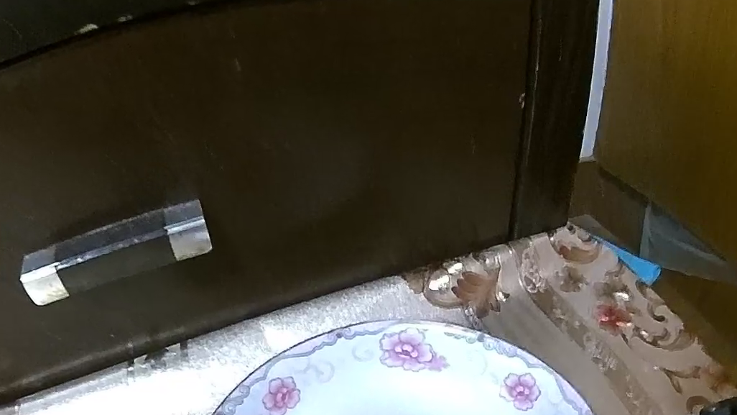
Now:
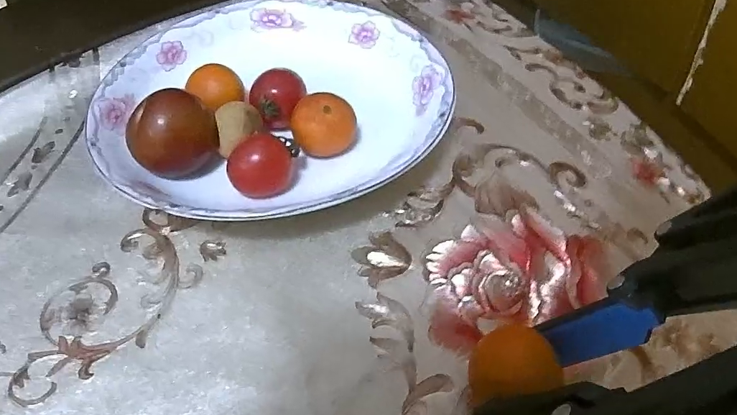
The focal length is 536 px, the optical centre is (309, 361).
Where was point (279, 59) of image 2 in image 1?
[413, 410]
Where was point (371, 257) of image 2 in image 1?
out of view
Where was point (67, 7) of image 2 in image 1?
[148, 291]
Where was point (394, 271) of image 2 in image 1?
out of view
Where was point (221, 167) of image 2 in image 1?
out of view
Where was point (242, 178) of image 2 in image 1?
out of view
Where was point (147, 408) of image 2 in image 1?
out of view
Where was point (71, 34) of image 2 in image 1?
[154, 322]
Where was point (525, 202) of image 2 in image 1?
out of view
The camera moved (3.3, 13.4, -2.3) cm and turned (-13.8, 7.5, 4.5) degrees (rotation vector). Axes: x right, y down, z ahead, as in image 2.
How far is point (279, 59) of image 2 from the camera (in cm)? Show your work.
Same point in image 1: (413, 410)
Lens distortion: too large to triangulate
Estimated depth ≈ 27.3 cm
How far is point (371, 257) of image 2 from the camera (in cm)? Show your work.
Same point in image 1: out of view, so can't triangulate
Estimated depth ≈ 22.2 cm
